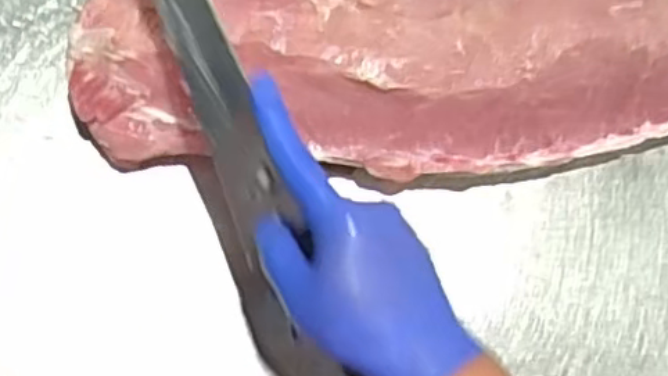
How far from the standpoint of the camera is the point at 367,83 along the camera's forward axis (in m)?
0.505

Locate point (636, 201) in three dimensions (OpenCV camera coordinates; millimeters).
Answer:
(211, 10, 595)

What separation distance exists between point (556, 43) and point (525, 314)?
17.9 cm

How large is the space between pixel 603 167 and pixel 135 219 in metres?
0.326

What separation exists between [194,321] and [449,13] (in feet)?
0.831

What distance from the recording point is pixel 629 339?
1.894ft

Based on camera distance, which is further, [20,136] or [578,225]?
[578,225]

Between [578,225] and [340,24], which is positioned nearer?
[340,24]

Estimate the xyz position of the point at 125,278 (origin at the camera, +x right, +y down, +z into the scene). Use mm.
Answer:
(-135, 58, 523)

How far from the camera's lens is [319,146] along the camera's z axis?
51.6 centimetres

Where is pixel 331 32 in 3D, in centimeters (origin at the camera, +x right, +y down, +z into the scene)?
(-0.2, -9.4, 50.4)

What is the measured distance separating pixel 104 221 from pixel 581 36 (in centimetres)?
32.4

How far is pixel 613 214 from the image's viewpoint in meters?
0.590

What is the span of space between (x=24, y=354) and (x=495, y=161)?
0.323 meters

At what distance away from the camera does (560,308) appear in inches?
22.43

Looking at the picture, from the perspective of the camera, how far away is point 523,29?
52.9 centimetres

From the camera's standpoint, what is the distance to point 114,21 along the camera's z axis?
0.489m

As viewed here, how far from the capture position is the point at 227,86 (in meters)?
0.444

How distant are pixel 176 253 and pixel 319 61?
153 mm

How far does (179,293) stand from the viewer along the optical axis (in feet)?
1.732
